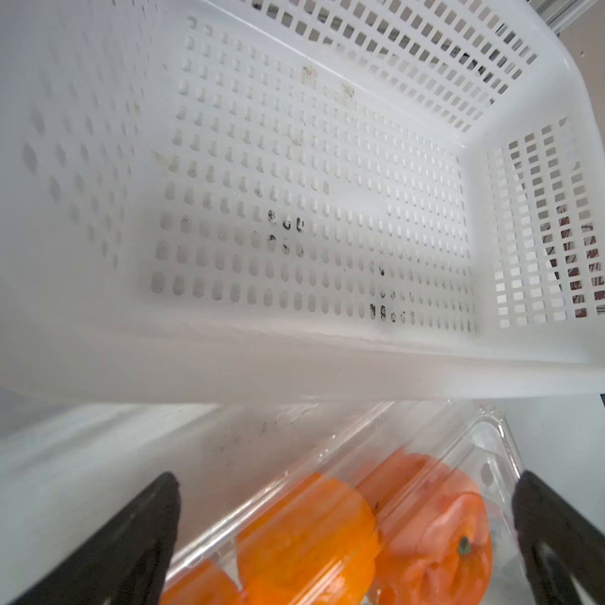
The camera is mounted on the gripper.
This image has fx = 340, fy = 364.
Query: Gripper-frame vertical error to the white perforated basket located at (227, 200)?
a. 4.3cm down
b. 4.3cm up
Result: b. 4.3cm up
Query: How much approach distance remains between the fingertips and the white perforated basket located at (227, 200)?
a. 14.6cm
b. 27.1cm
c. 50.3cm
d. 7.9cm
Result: a. 14.6cm
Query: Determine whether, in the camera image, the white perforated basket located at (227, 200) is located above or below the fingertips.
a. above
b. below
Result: a. above
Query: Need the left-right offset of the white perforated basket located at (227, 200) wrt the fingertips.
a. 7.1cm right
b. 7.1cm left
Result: b. 7.1cm left
